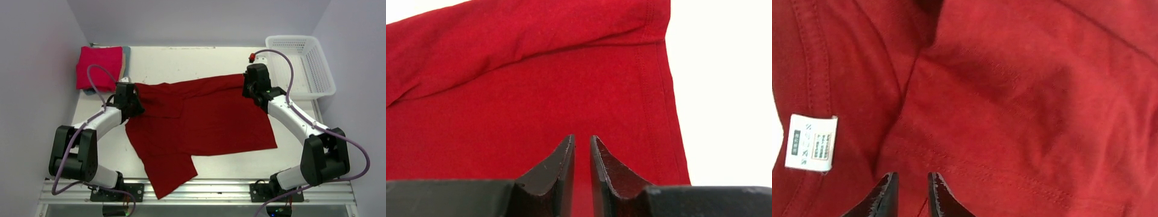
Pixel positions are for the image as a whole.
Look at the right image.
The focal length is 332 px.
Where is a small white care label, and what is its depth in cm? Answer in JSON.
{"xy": [810, 142], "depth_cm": 15.9}
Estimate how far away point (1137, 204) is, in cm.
23.3
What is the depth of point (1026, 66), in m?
0.157
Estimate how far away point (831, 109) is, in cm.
15.9
